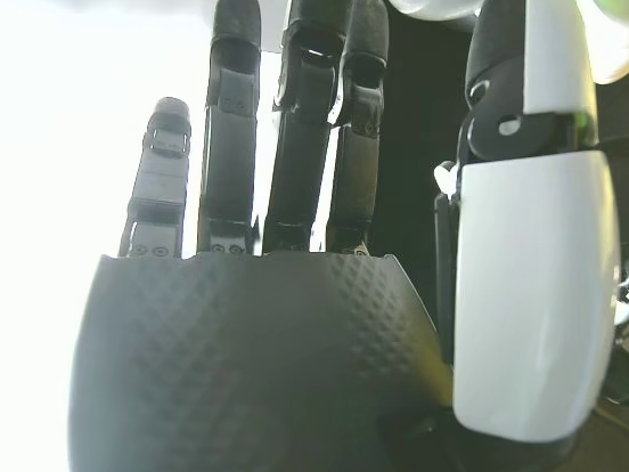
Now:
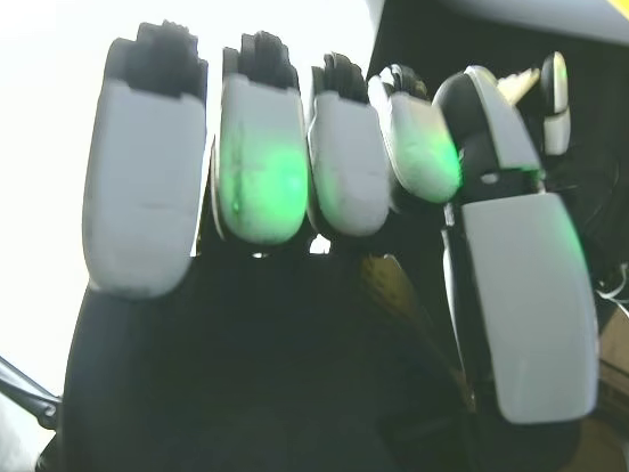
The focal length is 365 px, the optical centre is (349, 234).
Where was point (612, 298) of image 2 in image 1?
out of view
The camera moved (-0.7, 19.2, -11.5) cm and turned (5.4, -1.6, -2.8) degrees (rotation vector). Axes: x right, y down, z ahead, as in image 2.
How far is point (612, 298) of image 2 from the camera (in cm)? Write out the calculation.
In image 1: out of view, so can't triangulate
Depth: about 51.7 cm
